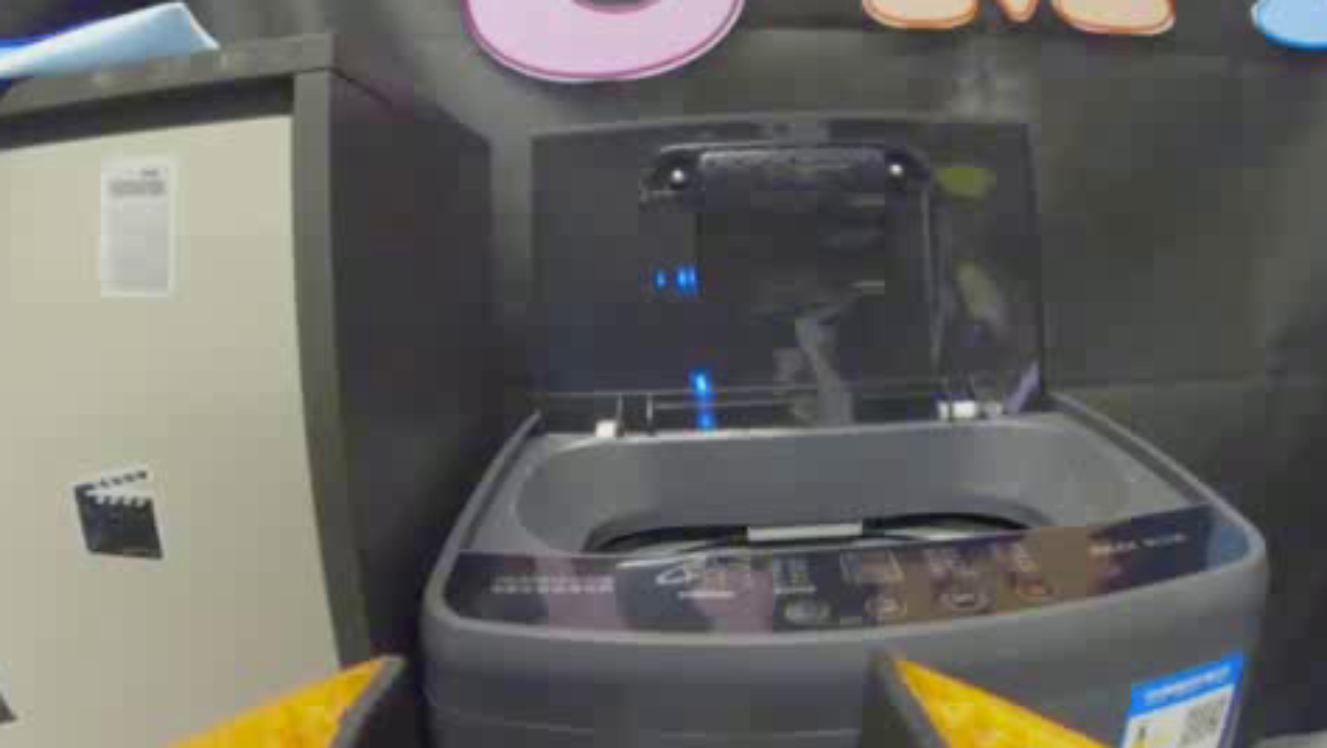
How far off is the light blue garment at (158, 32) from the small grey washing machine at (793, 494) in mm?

464

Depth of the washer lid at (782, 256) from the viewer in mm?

592

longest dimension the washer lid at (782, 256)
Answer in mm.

338

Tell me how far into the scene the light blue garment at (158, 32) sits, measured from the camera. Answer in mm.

328

